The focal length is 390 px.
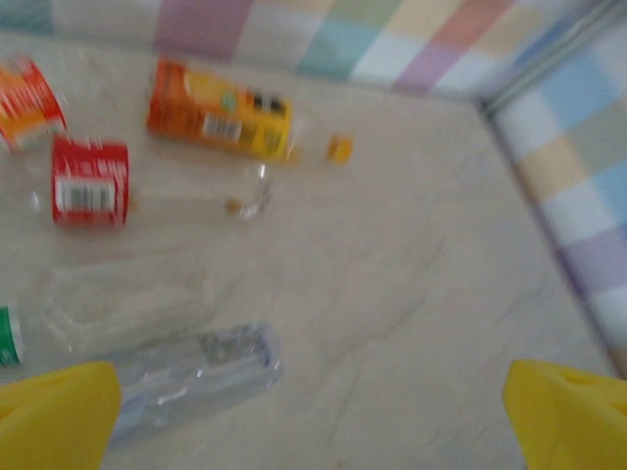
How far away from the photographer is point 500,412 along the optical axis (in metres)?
0.420

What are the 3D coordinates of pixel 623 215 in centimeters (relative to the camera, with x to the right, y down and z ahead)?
(48.5, -3.1, 58.5)

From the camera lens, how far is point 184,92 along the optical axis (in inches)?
12.51

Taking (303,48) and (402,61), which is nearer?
(303,48)

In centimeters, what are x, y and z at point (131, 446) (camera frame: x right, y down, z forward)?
(-11.7, 14.0, 25.3)

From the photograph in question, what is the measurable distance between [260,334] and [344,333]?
11.8 cm

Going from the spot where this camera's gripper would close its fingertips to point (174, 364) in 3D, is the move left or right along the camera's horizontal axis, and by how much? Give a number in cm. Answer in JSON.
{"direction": "left", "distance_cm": 8.5}

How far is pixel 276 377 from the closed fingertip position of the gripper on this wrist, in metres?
0.241

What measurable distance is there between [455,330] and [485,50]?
1.412 ft

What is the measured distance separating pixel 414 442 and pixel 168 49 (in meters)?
0.466

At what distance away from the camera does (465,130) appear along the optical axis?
63.5 cm

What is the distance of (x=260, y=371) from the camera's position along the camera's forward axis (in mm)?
281

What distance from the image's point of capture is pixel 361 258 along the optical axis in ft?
1.362

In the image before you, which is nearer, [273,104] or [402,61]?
[273,104]

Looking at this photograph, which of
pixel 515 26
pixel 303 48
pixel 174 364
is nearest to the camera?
pixel 174 364

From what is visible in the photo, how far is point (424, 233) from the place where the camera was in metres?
0.481

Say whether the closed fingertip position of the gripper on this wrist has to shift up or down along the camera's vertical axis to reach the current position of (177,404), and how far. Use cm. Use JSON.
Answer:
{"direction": "down", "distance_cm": 8.6}

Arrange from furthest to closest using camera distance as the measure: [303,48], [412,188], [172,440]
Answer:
1. [412,188]
2. [303,48]
3. [172,440]

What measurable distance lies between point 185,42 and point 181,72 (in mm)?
115

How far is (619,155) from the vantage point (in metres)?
0.583

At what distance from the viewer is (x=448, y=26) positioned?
1.678 ft

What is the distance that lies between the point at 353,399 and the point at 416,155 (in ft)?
1.130

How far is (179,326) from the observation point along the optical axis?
0.850ft

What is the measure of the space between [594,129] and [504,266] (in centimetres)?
28.9

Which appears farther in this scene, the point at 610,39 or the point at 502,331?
the point at 610,39

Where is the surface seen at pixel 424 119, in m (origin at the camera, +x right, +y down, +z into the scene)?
(0.179, -0.178, 0.587)

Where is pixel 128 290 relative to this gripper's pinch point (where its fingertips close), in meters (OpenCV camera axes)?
(-0.114, -0.001, 0.150)
